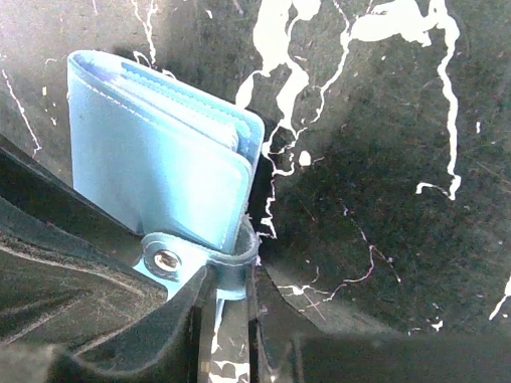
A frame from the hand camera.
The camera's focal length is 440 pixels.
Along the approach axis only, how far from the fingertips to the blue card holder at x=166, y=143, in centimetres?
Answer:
2.4
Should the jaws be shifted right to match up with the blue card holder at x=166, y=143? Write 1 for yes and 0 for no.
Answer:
0
